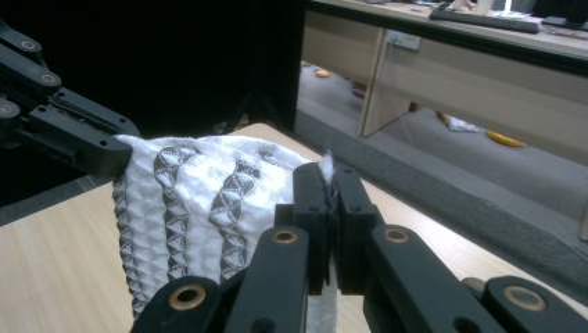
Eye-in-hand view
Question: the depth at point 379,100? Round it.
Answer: Estimated at 6ft.

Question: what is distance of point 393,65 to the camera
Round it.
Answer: It's 5ft away.

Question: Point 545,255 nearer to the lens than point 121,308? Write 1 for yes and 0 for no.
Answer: 0

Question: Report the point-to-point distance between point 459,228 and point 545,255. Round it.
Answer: Roughly 1ft.

